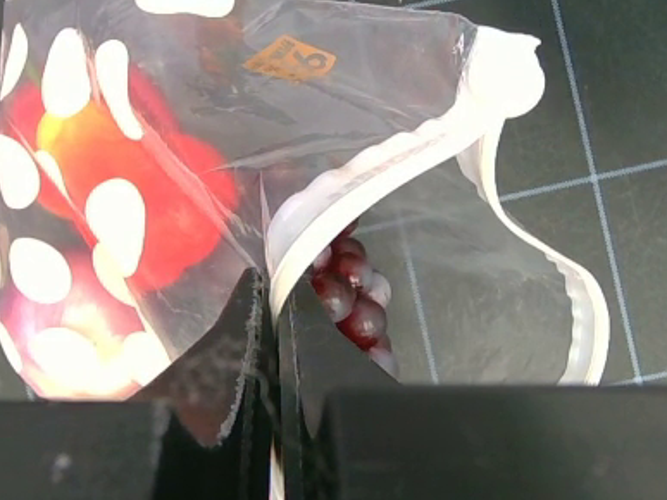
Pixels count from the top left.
Looking through the camera, pixel column 383, row 156 is about 145mm away.
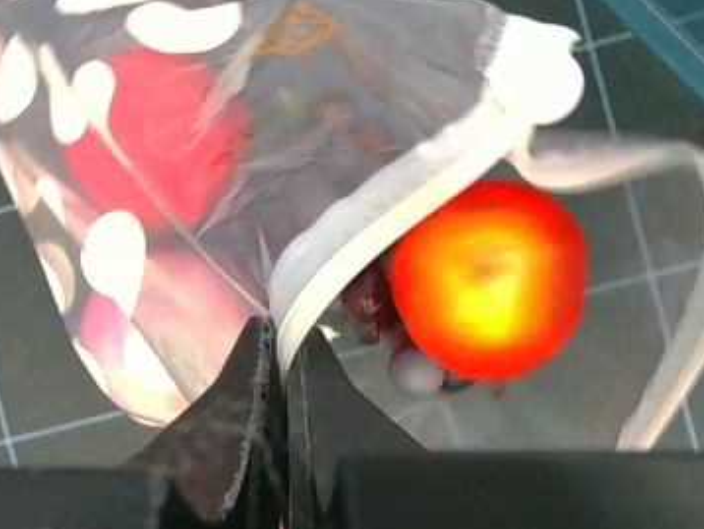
Looking through the camera, pixel column 335, row 217 is about 129mm away.
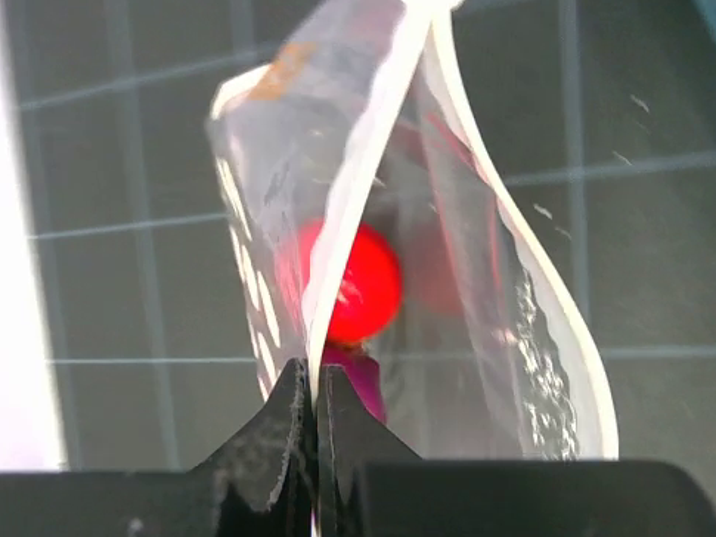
Looking through the camera, pixel column 699, row 59 is about 327mm away.
